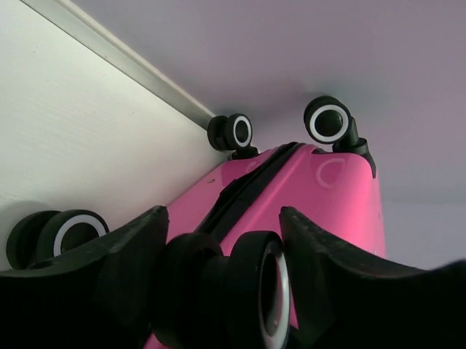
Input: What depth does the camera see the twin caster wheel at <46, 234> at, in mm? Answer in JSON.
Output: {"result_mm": 201}
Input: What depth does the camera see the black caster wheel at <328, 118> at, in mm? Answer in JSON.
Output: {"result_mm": 343}
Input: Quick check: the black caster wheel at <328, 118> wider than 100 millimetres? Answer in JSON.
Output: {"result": false}
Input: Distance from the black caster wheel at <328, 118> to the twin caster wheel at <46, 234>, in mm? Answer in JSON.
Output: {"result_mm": 306}
